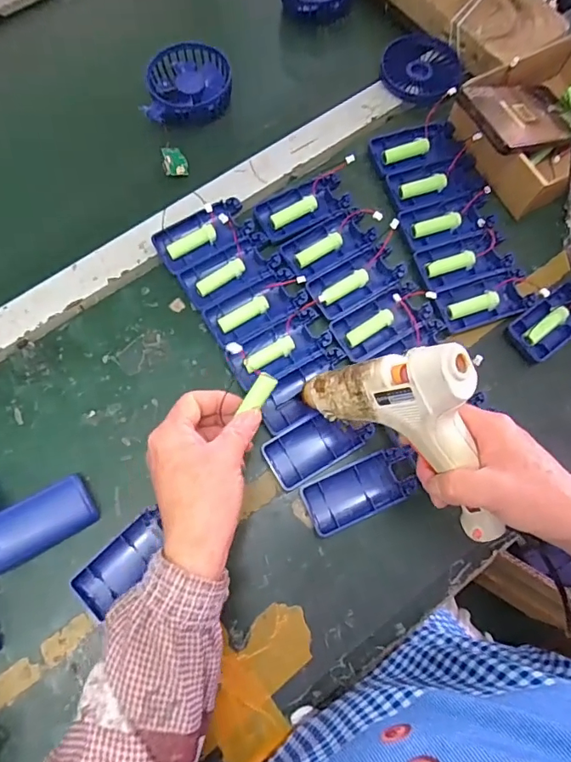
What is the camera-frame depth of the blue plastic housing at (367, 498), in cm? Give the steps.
Edges: (307, 514), (415, 463)
Actual size across the view ≈ 10.2 cm
Size in pixels = √((415 - 307)² + (514 - 463)²) = 119 px
Focal length ≈ 490 px
Distance from the camera = focal length × actual size / size in pixels = 490 × 10.2 / 119 = 42.0 cm
